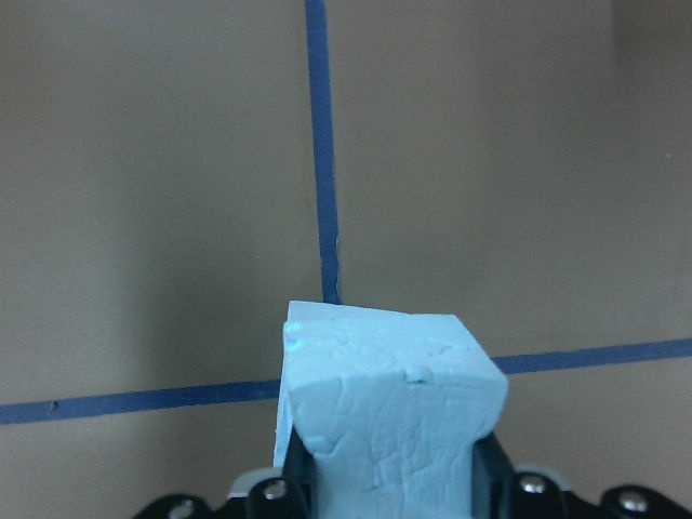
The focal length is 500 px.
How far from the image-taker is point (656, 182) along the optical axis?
0.868ft

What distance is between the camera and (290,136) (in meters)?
0.245

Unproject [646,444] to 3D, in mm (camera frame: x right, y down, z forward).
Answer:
(165, 102, 277)

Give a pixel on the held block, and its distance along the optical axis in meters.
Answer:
(389,423), 0.137 meters

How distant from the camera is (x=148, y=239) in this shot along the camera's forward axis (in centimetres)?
24.3

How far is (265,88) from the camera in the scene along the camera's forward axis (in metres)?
0.242

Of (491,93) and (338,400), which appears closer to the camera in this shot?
(338,400)

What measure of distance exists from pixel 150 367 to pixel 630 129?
0.273m

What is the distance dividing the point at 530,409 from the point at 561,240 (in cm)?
9.1

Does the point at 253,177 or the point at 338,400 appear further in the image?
the point at 253,177

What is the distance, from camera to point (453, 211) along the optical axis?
256mm

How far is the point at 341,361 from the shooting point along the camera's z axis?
14.5 centimetres

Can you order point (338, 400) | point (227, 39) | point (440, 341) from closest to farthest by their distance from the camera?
1. point (338, 400)
2. point (440, 341)
3. point (227, 39)

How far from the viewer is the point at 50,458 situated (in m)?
0.247

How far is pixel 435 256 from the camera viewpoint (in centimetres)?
25.7

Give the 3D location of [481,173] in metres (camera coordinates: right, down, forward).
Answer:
(0.068, -0.045, 0.255)

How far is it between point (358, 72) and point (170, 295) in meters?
0.143

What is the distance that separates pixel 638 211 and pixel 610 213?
0.016 meters
